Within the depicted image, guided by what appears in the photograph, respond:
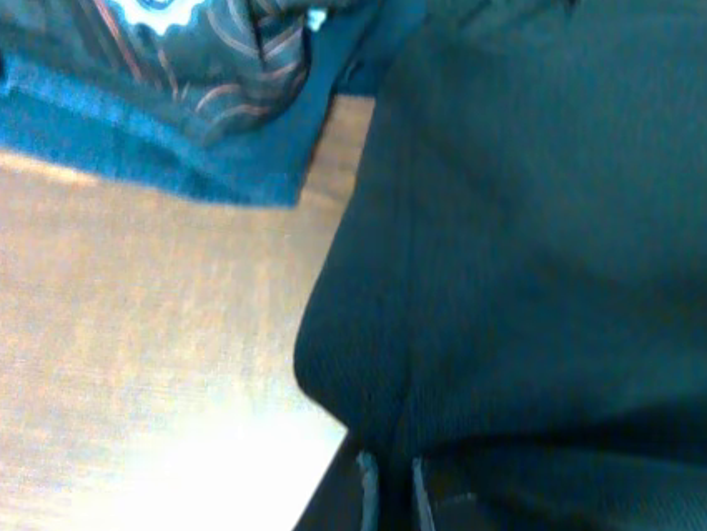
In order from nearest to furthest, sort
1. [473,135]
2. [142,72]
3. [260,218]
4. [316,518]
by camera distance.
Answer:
[316,518], [142,72], [473,135], [260,218]

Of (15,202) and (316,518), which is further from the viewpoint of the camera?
(15,202)

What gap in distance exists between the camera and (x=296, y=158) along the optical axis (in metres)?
0.285

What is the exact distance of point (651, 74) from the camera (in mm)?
289

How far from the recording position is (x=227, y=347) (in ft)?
0.952

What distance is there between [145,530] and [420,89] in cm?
26.6

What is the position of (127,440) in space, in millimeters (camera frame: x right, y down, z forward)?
(-113, 88, 281)

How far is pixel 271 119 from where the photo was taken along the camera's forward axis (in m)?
0.282

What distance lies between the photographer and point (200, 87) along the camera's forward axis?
26.1cm

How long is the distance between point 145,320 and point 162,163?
0.273 ft

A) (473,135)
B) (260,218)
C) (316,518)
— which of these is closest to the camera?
(316,518)

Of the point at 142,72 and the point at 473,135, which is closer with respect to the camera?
the point at 142,72

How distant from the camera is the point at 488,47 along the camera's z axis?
0.984 feet

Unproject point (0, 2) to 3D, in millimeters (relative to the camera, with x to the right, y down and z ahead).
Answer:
(-153, -115, 245)

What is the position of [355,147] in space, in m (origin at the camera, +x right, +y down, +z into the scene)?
(0.002, -0.068, 0.312)

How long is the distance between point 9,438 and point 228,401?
0.353 feet

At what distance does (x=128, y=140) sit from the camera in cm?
29.9

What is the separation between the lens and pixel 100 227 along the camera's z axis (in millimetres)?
302

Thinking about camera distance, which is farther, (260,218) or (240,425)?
(260,218)

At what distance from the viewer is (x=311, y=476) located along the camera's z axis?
0.911 ft

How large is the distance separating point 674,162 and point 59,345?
13.19 inches

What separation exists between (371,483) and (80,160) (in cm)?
28.5

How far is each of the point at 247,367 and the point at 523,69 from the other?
221 millimetres
